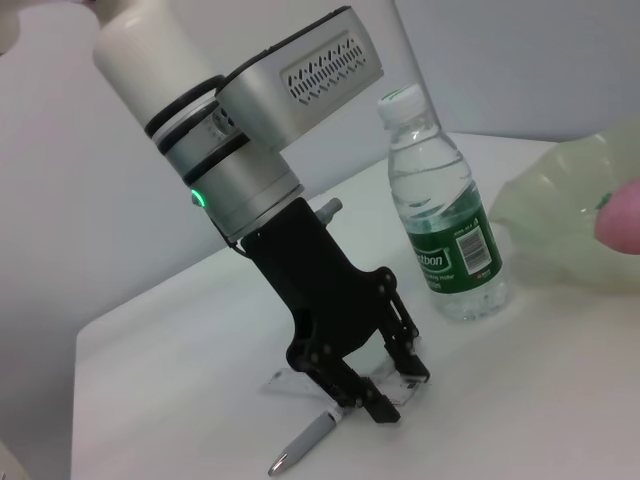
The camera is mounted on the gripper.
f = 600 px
If a curtain were drawn across the photo starting from the right edge, would the bottle at (434, 190) be hidden before the centre is?
yes

If you guide a person facing the camera toward the bottle at (434, 190) by clock directions, with 12 straight ahead, is it closer to 9 o'clock or 3 o'clock?
9 o'clock

